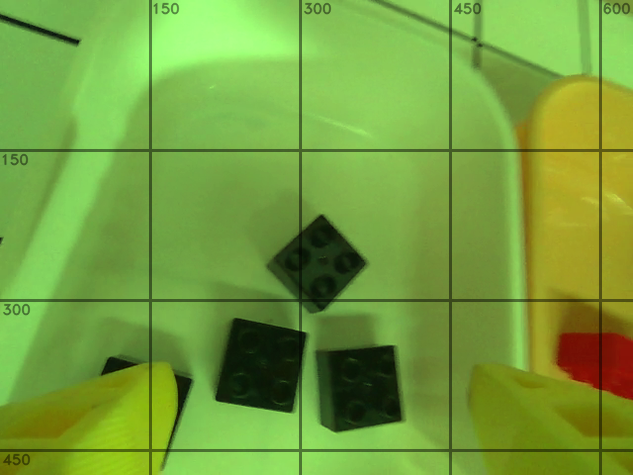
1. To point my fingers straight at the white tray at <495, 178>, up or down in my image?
For pointing at the white tray at <495, 178>, the required shift in the wrist image is up.
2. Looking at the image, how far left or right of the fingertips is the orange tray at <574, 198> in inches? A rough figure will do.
Seen from the wrist camera, the orange tray at <574, 198> is offset from the fingertips by 7 inches to the right.
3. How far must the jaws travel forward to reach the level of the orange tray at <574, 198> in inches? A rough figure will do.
Projected onto the approach axis, the distance from the fingertips to the orange tray at <574, 198> comes to 7 inches.
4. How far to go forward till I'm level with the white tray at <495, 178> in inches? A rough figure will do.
To be level with the white tray at <495, 178>, the gripper must still advance 4 inches.
